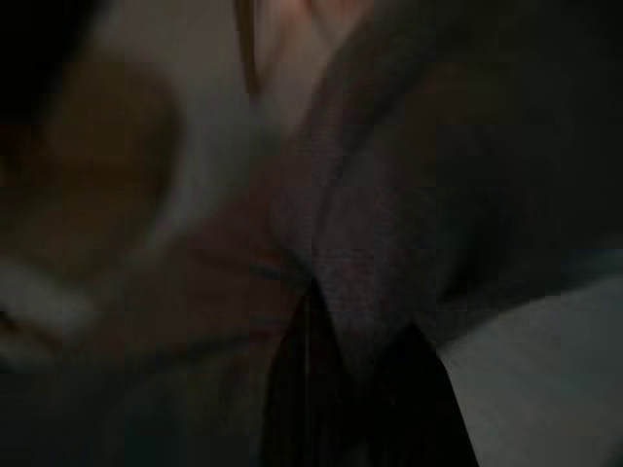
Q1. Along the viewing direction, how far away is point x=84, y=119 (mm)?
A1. 862

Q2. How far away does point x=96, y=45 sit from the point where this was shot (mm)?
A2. 895

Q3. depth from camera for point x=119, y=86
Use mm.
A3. 881

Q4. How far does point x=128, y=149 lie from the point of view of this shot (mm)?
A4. 837

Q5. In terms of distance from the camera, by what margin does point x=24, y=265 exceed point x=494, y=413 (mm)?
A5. 261

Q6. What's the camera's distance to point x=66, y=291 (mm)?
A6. 814

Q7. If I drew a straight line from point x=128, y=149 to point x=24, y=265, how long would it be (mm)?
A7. 326

